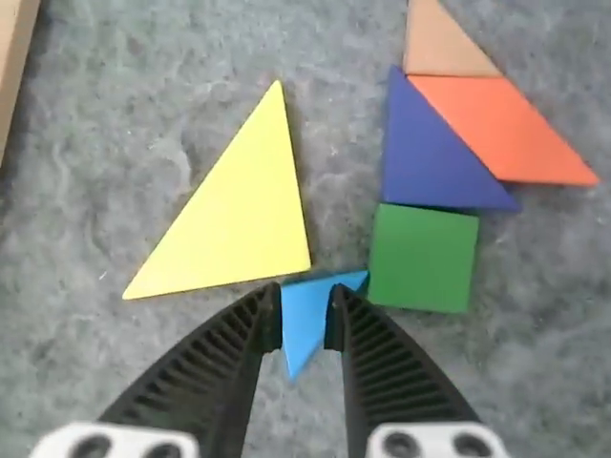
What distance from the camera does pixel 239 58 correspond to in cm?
16.1

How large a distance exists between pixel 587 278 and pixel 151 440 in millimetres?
154

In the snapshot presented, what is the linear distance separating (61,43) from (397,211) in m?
0.141

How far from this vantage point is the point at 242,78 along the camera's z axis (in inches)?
6.32

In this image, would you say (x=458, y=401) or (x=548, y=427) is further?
(x=548, y=427)

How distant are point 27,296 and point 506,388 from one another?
183mm

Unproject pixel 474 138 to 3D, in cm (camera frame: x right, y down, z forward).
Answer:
(5.5, -3.2, 15.0)

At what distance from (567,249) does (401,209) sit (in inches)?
2.52

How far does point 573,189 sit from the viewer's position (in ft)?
0.518

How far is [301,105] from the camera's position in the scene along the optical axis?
160 mm

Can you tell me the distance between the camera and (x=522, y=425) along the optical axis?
15.8 cm

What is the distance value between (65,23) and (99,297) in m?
0.105

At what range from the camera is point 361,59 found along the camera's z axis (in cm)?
15.9

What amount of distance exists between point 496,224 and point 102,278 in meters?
0.149

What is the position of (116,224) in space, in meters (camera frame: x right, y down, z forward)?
(-0.075, -0.002, 0.164)

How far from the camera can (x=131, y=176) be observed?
16.3 cm

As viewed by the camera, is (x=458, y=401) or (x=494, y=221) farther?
(x=494, y=221)

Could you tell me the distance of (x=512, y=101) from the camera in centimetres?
15.0

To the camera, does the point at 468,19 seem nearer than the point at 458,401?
No

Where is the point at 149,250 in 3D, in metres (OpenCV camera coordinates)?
(-0.063, 0.008, 0.163)

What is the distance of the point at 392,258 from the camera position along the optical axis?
0.150 meters
